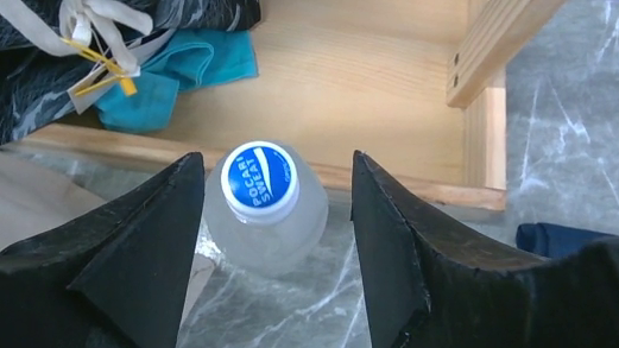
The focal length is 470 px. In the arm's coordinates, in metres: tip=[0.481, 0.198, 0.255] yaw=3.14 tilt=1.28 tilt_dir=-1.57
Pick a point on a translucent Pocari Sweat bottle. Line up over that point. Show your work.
Translucent Pocari Sweat bottle: at (265, 204)
Where the gripper would land: (279, 187)
Error right in the picture ≈ -0.005 m
Error up in the picture ≈ -0.006 m
Picture right, in the arm's axes = (cos(yaw), sin(yaw)) = (cos(3.14), sin(3.14)) = (-1.000, 0.002)
Picture up, in the arm's axes = (-sin(yaw), cos(yaw)) = (-0.002, -1.000)
Move = error right * picture right + error up * picture up = -0.005 * (-1.000, 0.002) + (-0.006) * (-0.002, -1.000) = (0.005, 0.006) m
New position = tip + move = (0.481, 0.198) + (0.005, 0.006) = (0.486, 0.204) m
Distance to move = sqrt(0.005^2 + 0.006^2) = 0.008 m
Already lined up (within 0.02 m)? 0.008 < 0.02, so yes
